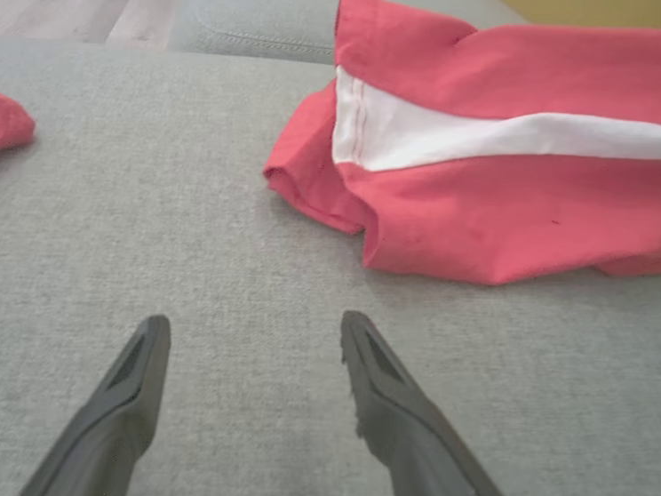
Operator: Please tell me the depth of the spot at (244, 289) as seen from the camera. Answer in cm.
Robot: 15.9 centimetres
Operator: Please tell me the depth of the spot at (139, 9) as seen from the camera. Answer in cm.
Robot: 150.1 centimetres
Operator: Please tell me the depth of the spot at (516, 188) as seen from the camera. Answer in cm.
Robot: 20.9 centimetres
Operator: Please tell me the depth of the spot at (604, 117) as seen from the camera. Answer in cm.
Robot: 21.0 centimetres
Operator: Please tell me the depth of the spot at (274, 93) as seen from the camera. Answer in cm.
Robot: 29.0 centimetres
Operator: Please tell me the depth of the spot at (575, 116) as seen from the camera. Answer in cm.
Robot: 20.8 centimetres
